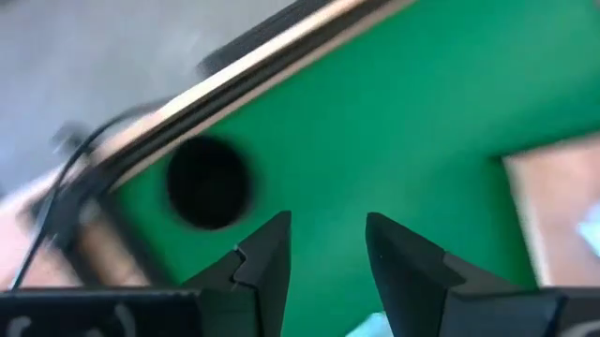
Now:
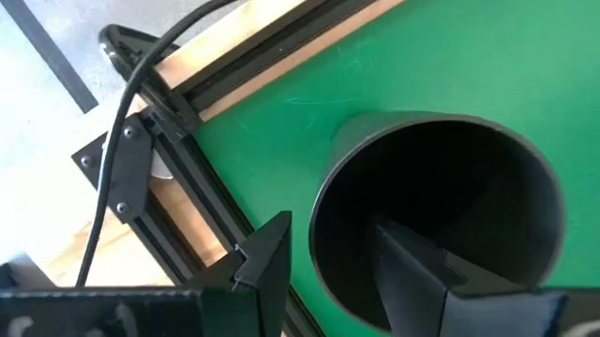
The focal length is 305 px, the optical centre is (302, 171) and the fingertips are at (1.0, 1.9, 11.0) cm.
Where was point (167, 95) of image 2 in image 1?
[94, 167]
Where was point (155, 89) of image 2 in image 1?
[86, 163]
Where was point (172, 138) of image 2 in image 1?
[96, 193]
